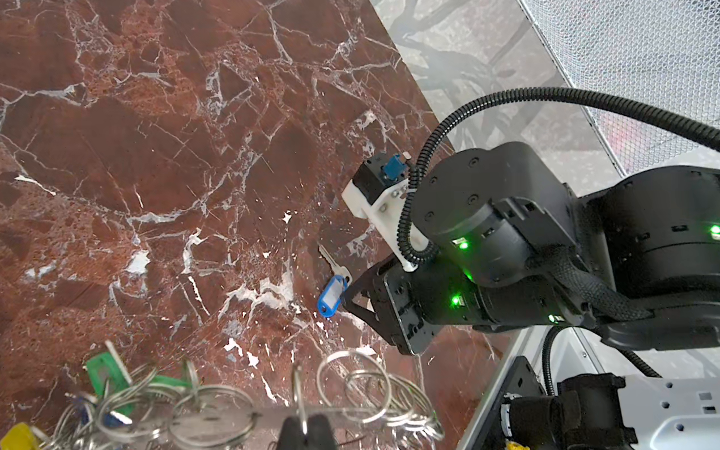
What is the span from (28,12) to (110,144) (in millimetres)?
127

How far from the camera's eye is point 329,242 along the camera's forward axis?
0.43 meters

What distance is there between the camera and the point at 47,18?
29.8 cm

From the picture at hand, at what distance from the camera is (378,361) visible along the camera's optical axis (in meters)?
0.42

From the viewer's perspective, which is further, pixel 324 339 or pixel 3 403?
pixel 324 339

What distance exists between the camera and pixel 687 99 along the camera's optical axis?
54.7 centimetres

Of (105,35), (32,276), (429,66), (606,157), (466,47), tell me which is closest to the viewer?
(32,276)

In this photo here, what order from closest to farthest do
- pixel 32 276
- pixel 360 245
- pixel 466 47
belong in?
pixel 32 276
pixel 360 245
pixel 466 47

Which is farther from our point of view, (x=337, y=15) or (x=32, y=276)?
(x=337, y=15)

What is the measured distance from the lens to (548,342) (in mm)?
630

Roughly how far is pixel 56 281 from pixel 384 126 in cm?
45.9

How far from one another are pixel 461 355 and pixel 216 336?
0.34 metres

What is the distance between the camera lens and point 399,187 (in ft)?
1.09

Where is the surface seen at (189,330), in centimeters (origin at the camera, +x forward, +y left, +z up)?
(29.8, 14.1, -8.1)

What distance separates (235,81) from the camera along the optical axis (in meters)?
0.42

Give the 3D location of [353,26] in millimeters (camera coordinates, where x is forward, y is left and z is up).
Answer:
(625, 14, 302)

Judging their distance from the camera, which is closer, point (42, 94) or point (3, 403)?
point (3, 403)

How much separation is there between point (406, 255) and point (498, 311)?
0.07 meters

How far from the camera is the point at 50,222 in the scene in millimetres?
254

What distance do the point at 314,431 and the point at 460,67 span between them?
0.73 meters

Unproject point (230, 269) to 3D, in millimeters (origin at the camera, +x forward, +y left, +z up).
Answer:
(340, 121, -39)

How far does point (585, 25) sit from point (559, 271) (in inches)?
19.46

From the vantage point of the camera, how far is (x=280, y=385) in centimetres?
33.7
